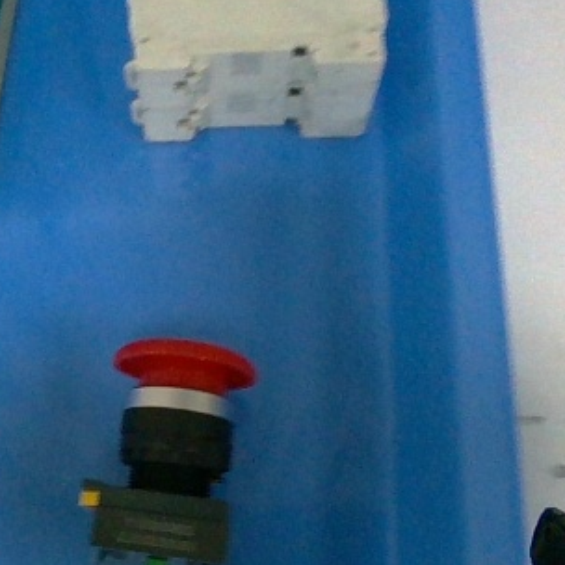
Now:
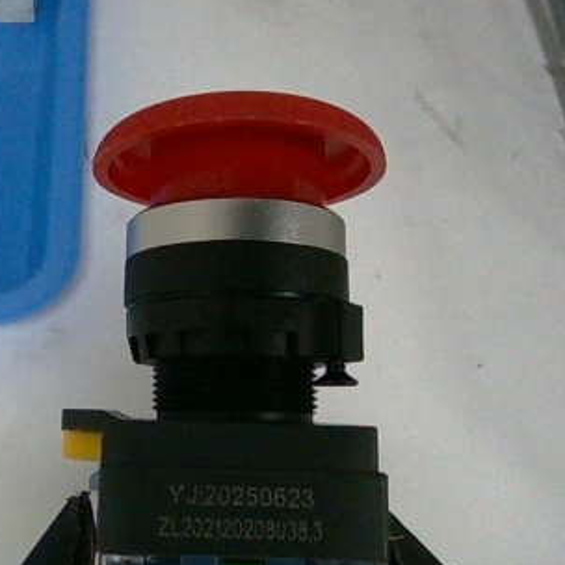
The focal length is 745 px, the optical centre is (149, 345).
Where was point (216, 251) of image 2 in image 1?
moved
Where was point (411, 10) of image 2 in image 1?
out of view
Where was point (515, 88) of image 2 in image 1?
out of view
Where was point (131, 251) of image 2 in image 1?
moved
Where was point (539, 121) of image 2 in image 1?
out of view
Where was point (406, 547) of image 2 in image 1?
on the gripper
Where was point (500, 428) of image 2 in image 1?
out of view
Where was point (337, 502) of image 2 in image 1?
on the gripper
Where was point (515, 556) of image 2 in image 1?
out of view
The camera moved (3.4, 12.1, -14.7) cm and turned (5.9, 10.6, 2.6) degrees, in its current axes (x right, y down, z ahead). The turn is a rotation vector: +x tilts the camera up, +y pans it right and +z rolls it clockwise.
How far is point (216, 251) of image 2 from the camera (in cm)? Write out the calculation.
In image 1: it moved, so can't triangulate
Estimated depth ≈ 8.0 cm
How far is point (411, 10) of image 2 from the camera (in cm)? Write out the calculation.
In image 1: out of view, so can't triangulate
Estimated depth ≈ 45.2 cm
